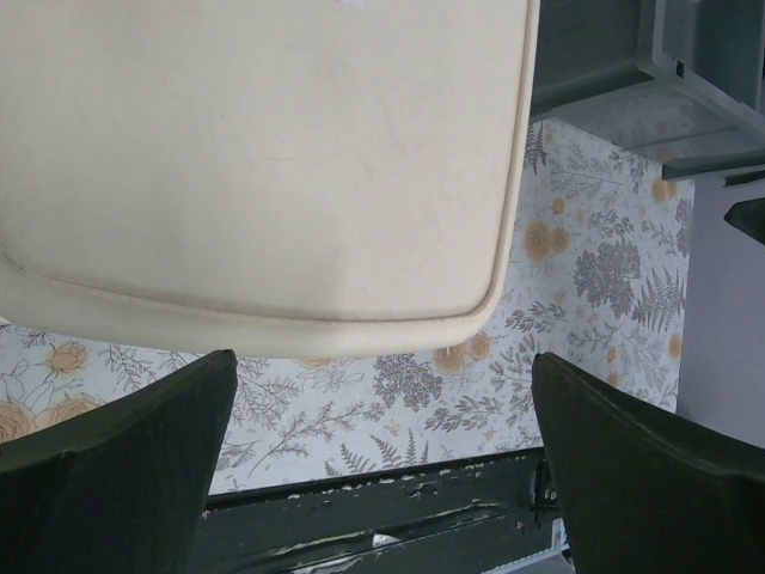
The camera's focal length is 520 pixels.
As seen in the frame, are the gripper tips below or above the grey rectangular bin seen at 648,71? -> below
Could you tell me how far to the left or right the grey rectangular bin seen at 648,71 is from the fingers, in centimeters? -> right 21 centimeters
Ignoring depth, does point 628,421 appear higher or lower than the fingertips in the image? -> lower
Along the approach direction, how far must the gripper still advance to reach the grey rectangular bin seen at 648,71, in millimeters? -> 319 millimeters
